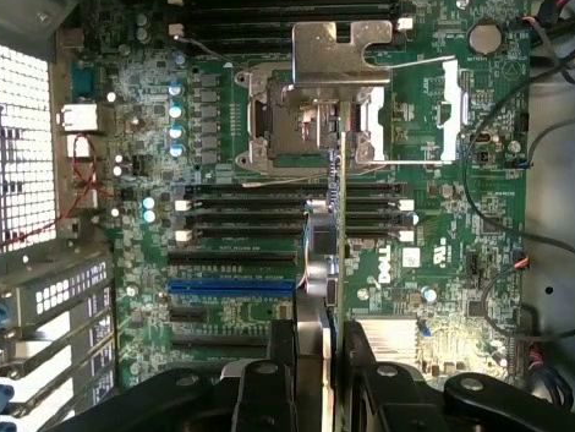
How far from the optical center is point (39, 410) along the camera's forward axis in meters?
0.26

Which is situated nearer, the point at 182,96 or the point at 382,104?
the point at 382,104

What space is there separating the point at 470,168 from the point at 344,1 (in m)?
0.14

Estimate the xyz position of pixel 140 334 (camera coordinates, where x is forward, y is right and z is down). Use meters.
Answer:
(0.350, -0.107, 0.086)

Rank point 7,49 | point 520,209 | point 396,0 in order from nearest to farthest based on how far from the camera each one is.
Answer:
point 7,49 < point 396,0 < point 520,209

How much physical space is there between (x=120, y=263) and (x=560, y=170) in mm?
314

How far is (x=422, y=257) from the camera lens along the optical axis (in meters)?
0.33

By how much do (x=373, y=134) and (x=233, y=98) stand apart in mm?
97

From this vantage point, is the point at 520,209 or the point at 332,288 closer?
the point at 332,288

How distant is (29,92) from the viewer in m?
0.28

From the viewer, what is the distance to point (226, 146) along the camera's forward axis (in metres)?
0.33

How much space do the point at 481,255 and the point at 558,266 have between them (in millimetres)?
59

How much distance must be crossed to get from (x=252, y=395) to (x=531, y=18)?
286 millimetres

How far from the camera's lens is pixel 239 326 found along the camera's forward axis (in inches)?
13.52

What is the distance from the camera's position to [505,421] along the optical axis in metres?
0.09

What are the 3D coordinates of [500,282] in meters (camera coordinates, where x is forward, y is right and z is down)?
(0.326, 0.144, 0.044)

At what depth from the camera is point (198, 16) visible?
1.036 feet

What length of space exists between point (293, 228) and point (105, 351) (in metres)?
0.16

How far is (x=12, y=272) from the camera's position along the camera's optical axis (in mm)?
257

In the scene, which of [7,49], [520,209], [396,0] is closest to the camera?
[7,49]

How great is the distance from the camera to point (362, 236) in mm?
327

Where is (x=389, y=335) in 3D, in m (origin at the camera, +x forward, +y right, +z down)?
(0.330, 0.069, 0.081)

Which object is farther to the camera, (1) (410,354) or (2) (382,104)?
(1) (410,354)
